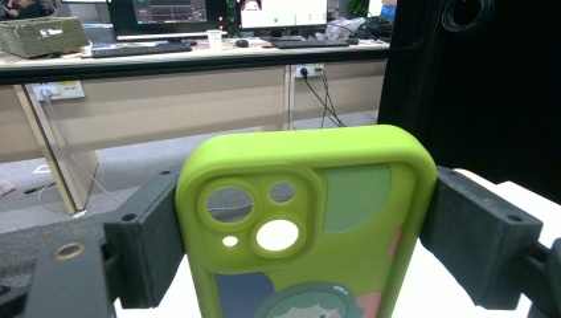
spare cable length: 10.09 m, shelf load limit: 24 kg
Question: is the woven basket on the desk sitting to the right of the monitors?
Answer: no, the woven basket is to the left of the monitors.

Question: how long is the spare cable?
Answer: the spare cable is 10.09 m long.

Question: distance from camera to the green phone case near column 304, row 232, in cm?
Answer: 8.7 centimeters.

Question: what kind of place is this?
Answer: an office or lab with desks

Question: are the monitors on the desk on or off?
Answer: the monitors are on, with stuff showing on their screens.

